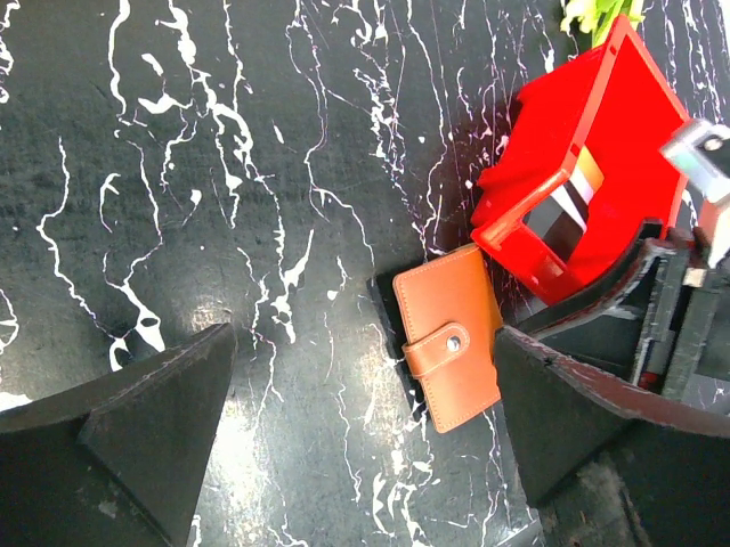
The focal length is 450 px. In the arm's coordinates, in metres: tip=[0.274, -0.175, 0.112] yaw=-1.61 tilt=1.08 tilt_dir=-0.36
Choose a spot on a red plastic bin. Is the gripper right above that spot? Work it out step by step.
Red plastic bin: pixel (619, 86)
Where the gripper would land: (264, 333)
Offset right in the image ≈ 0.246 m
Offset up in the image ≈ 0.190 m
Image right, in the arm's axes = (cos(yaw), sin(yaw)) = (cos(-1.61), sin(-1.61)) = (-0.039, -0.999)
Image up, in the arm's axes = (-sin(yaw), cos(yaw)) = (0.999, -0.039)
Move = offset right × image right + offset up × image up = 0.246 × (-0.039, -0.999) + 0.190 × (0.999, -0.039) = (0.180, -0.253) m
New position = tip + move = (0.274, -0.175) + (0.180, -0.253) = (0.454, -0.428) m
Length of the move = √(0.180² + (-0.253)²) = 0.310 m
Lined up (within 0.02 m)? 0.310 ≥ 0.02, so no
